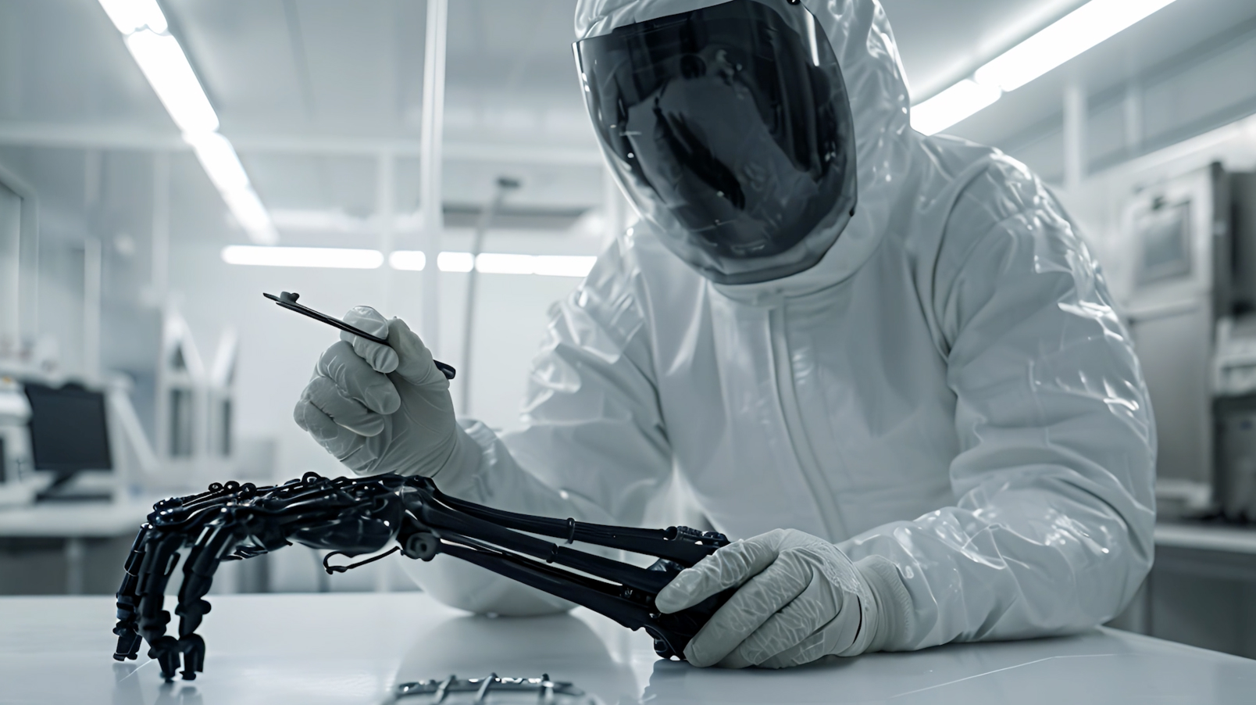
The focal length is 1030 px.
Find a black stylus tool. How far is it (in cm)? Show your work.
Location: (339, 324)
Edge pixels: (264, 291), (454, 372)
Span in the image = sqrt((454 - 264)^2 + (372 - 291)^2) = 207 px
True span: about 16.0 cm
Distance from the camera = focal length * true span / span in the image = 1030 * 16.0 / 207 = 79.6 cm
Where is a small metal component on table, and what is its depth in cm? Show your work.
Location: (490, 692)
Edge pixels: (394, 692), (595, 701)
Span in the image = sqrt((595 - 394)^2 + (701 - 692)^2) = 201 px
True span: about 13.4 cm
Distance from the camera = focal length * true span / span in the image = 1030 * 13.4 / 201 = 68.7 cm
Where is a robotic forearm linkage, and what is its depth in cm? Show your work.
Location: (415, 538)
Edge pixels: (133, 553), (726, 543)
Span in the image = sqrt((726 - 133)^2 + (553 - 543)^2) = 593 px
True span: about 42.6 cm
Distance from the camera = focal length * true span / span in the image = 1030 * 42.6 / 593 = 74.0 cm
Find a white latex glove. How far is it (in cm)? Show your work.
Location: (778, 602)
Edge pixels: (657, 605), (875, 602)
Span in the image = sqrt((875 - 657)^2 + (605 - 602)^2) = 218 px
True span: about 16.6 cm
Distance from the camera = focal length * true span / span in the image = 1030 * 16.6 / 218 = 78.4 cm
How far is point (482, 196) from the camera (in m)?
4.474
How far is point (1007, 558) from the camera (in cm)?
91.9
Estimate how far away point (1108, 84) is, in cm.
379.4
